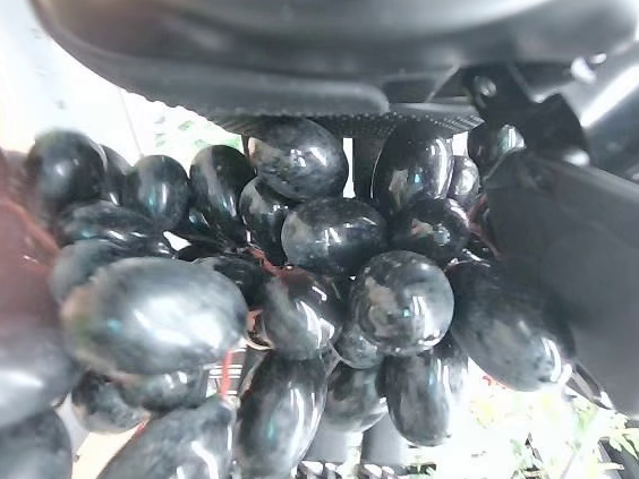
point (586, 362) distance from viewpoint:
61 mm.
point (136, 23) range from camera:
41 mm.
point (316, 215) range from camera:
74 mm.
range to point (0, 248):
91 mm.
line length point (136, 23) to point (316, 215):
44 mm.
